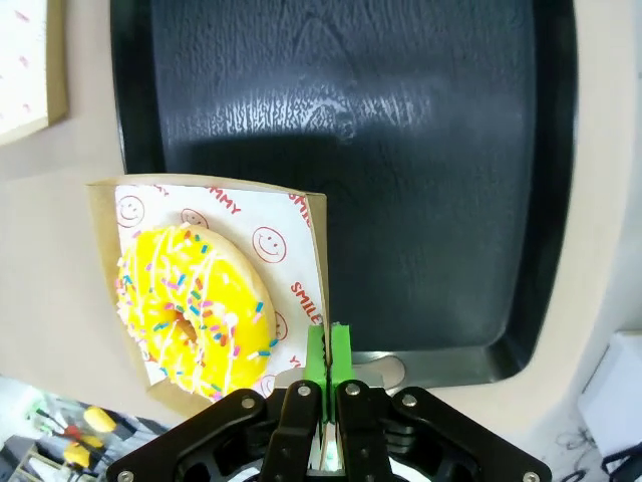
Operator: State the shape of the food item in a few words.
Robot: round ring with a center hole
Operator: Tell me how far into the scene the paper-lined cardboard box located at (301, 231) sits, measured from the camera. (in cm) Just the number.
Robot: 14.3
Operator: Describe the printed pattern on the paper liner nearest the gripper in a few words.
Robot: red smiley faces and red lettering
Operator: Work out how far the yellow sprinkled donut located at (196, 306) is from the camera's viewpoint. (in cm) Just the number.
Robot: 14.8
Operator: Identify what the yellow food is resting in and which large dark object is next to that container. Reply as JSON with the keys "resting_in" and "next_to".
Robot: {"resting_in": "paper-lined cardboard box", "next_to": "black tray"}
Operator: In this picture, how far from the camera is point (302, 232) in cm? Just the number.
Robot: 14.3
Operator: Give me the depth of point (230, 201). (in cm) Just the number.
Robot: 14.4
